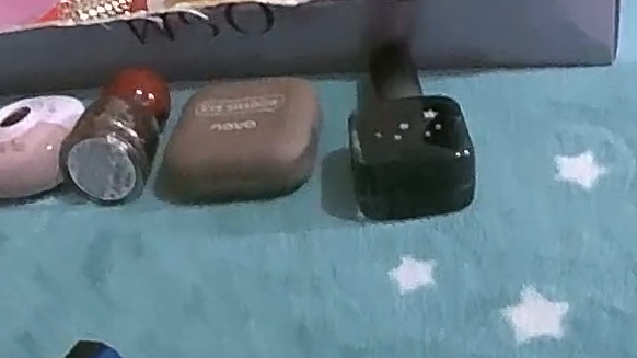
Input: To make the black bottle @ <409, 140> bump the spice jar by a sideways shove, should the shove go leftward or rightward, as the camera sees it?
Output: Leftward.
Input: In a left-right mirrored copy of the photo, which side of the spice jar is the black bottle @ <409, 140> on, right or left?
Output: Left.
